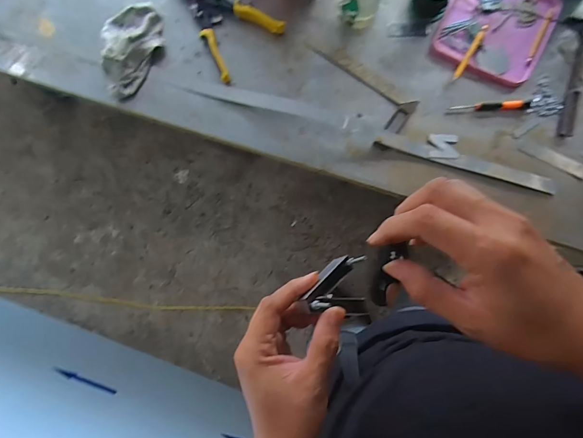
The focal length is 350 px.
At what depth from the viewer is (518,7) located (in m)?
0.693

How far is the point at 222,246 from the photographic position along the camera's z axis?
1.409 meters

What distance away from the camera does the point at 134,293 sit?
54.88 inches

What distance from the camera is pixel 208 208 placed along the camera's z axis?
1.412m

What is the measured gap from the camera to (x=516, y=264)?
8.00 inches

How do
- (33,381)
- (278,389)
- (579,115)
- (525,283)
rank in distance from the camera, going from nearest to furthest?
(525,283) → (278,389) → (579,115) → (33,381)

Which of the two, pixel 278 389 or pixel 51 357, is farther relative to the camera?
pixel 51 357

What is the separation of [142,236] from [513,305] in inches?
55.95

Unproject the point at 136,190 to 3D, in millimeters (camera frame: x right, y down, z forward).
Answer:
(-656, -119, 1461)

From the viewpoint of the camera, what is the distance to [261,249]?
1384 mm

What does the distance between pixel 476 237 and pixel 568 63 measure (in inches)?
27.04

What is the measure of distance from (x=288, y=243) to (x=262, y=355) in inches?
43.19

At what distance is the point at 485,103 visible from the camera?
67.0 cm

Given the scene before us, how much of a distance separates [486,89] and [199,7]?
1.859ft

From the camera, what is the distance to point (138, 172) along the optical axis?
4.532 feet

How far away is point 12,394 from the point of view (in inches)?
36.48

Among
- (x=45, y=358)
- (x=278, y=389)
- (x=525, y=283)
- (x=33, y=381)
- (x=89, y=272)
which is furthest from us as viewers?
(x=89, y=272)

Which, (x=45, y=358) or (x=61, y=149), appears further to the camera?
(x=61, y=149)

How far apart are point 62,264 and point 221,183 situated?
737 mm

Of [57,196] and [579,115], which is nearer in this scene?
[579,115]

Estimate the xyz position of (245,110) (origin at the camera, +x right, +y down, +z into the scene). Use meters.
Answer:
(-0.091, -0.213, 0.698)

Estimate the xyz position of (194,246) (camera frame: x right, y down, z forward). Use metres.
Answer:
(-0.390, 0.110, 1.394)

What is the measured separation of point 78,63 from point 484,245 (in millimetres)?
813
